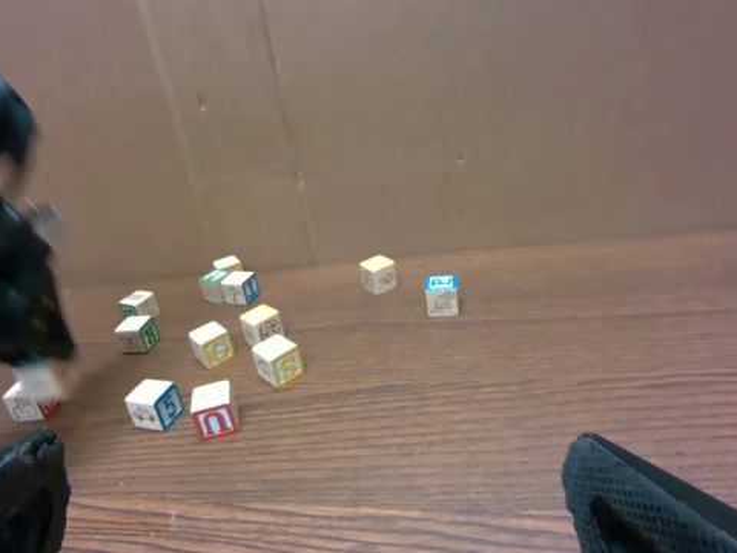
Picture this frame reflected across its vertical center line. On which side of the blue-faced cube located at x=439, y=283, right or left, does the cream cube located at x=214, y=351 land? right
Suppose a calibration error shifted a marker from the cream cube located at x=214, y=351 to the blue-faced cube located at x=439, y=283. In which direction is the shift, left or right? right
